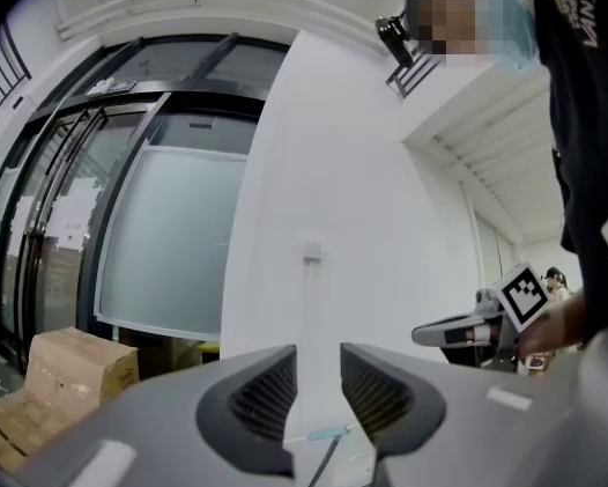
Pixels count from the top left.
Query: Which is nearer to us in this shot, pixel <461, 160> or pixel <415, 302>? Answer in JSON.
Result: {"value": "pixel <415, 302>"}
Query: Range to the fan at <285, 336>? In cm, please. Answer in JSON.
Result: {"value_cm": null}
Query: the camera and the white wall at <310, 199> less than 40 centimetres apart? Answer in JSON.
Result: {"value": false}
